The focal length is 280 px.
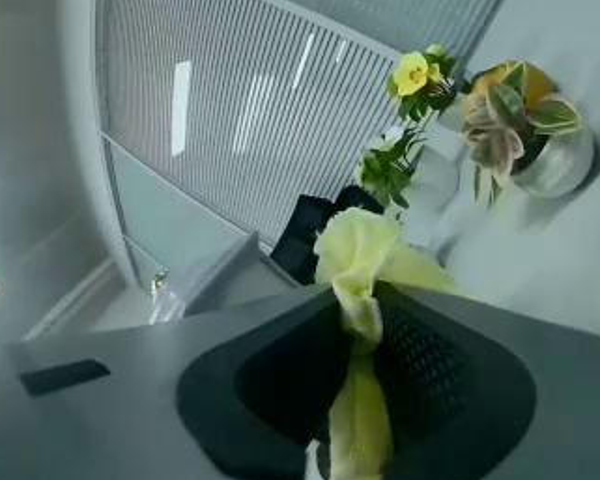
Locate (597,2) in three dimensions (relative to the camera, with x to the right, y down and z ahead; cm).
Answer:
(27.2, -19.6, 10.4)

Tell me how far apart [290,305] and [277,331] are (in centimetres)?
1.9

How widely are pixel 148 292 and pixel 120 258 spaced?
1.818 feet

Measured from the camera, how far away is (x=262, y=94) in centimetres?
92.9

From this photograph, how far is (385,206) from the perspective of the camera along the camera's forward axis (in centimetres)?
35.7

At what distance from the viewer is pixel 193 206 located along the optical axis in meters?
1.626

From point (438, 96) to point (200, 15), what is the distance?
3.256 feet

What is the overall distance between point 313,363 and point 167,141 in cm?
153.7

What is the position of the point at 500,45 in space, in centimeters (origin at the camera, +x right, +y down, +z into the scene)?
(37.3, -34.5, 35.2)

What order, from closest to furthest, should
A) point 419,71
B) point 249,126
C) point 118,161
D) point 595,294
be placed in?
point 595,294, point 419,71, point 249,126, point 118,161

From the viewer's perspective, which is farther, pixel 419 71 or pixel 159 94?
pixel 159 94

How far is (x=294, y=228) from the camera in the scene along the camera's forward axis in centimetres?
112.4

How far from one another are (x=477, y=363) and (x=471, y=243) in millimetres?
235

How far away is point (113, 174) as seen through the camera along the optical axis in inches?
75.47

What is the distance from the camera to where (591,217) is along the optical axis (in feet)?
0.369

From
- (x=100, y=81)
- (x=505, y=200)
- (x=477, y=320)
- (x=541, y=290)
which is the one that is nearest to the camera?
(x=477, y=320)

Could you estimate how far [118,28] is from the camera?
1042mm

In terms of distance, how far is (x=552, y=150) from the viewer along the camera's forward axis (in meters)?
0.114

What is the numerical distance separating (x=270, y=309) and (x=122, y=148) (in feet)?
6.438

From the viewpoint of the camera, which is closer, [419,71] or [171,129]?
[419,71]

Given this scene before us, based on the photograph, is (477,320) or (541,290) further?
(541,290)

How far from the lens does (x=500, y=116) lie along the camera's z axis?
133mm

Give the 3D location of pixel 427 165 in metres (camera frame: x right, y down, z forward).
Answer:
(0.169, -0.094, 0.342)
